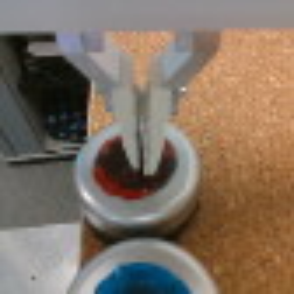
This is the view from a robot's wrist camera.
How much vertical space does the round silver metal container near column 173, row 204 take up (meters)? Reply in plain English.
Its top is 0.040 m up.
